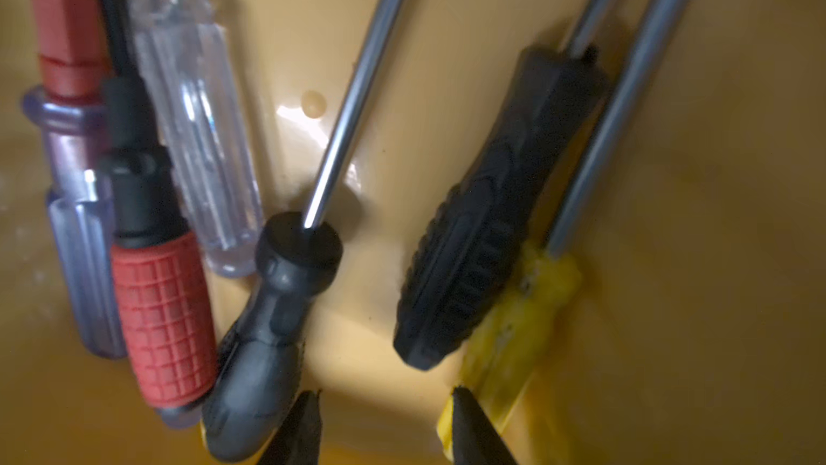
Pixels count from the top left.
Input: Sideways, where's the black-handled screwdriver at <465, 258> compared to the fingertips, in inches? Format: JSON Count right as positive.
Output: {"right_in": 0.8}
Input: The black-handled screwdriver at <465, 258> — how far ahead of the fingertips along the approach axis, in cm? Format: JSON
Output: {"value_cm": 0.9}
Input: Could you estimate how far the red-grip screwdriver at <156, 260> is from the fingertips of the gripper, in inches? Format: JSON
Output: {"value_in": 2.6}
